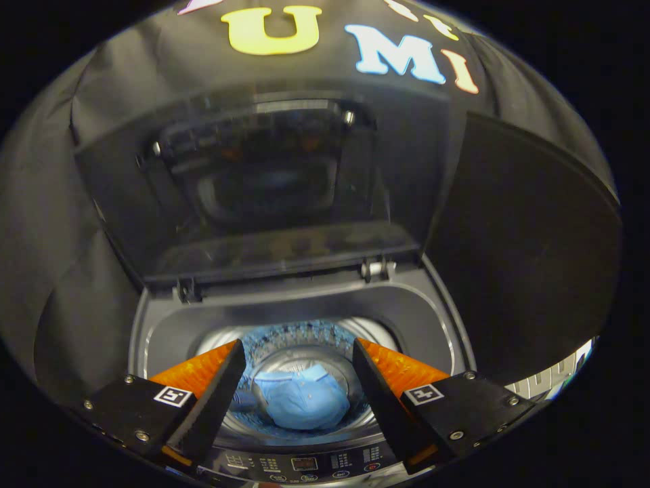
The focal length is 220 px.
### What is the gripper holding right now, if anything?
The gripper isn't holding anything.

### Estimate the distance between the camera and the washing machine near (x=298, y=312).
I'd estimate 22.8 cm.

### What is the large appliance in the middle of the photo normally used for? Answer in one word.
Laundry

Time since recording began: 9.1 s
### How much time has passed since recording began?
9.1 seconds have passed since recording began.

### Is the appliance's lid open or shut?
Wide open

